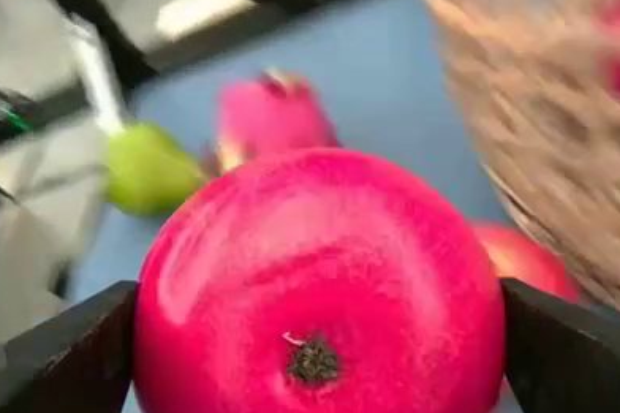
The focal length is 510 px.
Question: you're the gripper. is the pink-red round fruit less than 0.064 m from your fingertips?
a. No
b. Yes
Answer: b.

